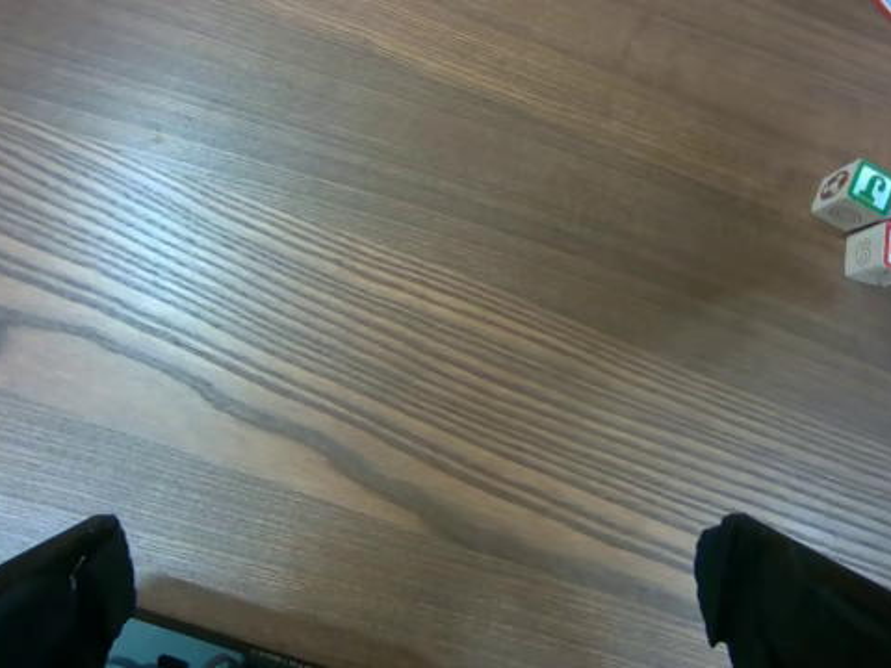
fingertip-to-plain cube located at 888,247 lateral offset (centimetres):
28 to the right
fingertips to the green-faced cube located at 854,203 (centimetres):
40
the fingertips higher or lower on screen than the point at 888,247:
lower
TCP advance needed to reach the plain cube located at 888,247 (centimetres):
28
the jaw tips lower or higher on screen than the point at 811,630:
higher
